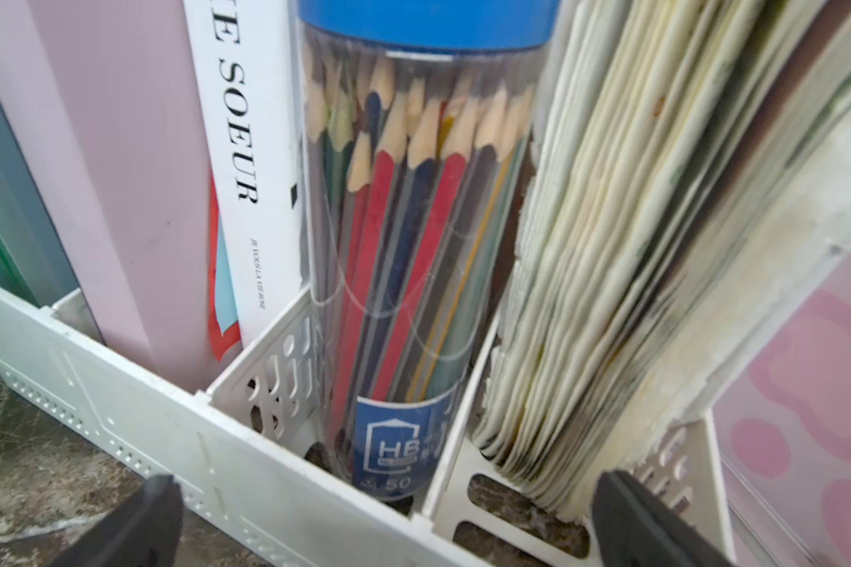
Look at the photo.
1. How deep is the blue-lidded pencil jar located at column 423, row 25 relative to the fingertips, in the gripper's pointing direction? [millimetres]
Still 33mm.
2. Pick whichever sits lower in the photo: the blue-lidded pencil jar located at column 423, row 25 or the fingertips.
The fingertips are lower in the photo.
